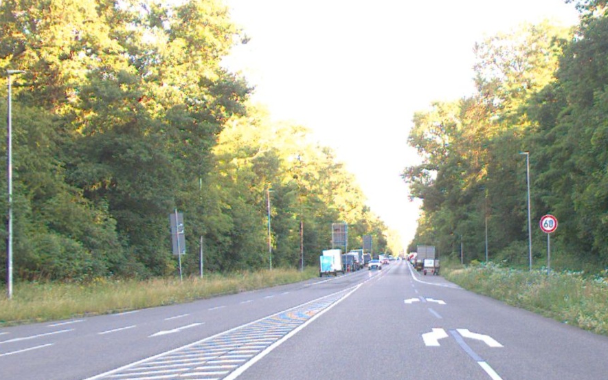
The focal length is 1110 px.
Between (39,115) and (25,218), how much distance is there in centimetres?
1189

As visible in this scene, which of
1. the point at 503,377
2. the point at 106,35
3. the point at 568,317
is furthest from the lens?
the point at 106,35

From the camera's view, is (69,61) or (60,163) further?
(69,61)

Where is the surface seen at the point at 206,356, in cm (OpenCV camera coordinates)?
(-163, 267, 1879)

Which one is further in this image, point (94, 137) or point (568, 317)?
point (94, 137)

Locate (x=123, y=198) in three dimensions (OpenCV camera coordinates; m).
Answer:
(-9.78, 0.49, 61.95)

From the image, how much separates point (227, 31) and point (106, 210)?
1131 centimetres

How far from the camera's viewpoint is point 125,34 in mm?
62334

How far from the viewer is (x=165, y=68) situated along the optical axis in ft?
196

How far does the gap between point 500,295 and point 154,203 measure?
27619mm

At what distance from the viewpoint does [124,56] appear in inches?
2425

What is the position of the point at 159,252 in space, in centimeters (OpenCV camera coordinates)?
(-832, 347, 6543)

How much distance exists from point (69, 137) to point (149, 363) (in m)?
45.1

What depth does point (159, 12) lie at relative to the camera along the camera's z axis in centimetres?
6200

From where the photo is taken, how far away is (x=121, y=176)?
200 feet

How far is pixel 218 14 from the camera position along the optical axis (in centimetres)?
6067

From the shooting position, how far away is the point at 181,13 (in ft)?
203

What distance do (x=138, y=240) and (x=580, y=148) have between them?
2750cm

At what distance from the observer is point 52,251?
49966 mm

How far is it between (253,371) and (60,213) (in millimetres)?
42464

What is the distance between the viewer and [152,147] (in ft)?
198

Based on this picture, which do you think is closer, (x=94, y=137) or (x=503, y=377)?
(x=503, y=377)

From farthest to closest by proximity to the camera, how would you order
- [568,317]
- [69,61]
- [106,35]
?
[69,61], [106,35], [568,317]
